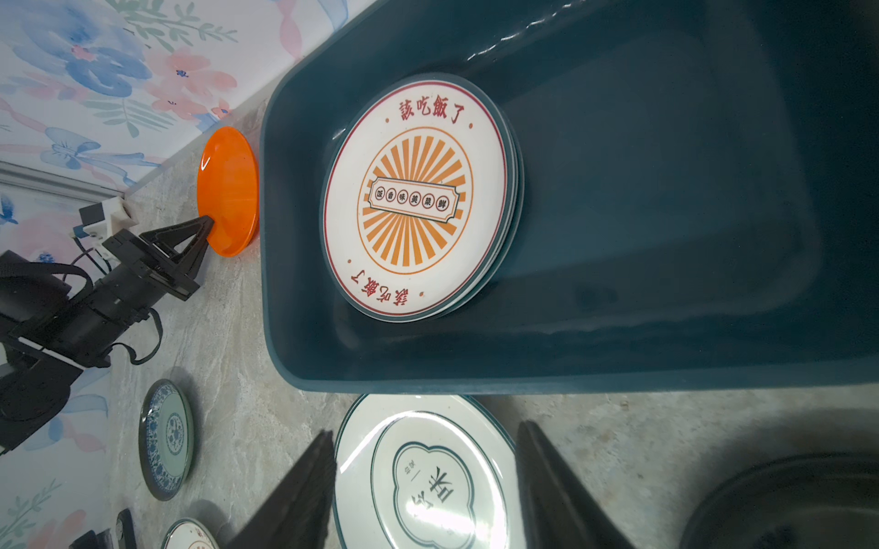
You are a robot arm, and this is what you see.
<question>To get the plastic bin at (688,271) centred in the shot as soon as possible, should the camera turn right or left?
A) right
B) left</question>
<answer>A</answer>
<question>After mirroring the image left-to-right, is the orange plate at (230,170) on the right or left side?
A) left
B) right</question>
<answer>B</answer>
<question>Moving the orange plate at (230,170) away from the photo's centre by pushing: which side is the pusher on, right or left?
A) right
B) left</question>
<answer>A</answer>
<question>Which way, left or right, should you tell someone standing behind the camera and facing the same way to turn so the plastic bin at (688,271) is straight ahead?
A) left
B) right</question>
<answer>B</answer>
